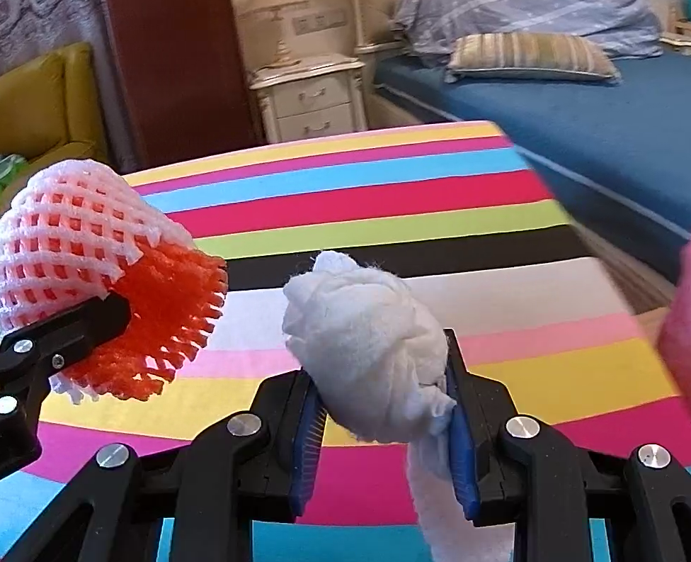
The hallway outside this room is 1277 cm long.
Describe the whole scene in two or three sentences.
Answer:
A black gripper with blue pads holds a crumpled white wad above a table with a multicoloured surface. On the left, another black gripper part is by a red and white foam net. Behind the table are a bed with blue bedding, a pale nightstand and a yellow-green armchair.
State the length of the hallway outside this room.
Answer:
1277 cm
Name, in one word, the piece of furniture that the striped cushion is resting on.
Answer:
Bed
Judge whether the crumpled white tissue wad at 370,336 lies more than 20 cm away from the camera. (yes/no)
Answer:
no
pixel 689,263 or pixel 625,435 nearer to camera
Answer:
pixel 625,435
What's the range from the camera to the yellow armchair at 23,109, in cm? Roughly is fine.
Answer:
about 131 cm
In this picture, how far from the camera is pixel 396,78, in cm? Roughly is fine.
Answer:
about 161 cm
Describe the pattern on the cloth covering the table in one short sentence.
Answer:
It has straight stripes in many bright colours, including black and white.
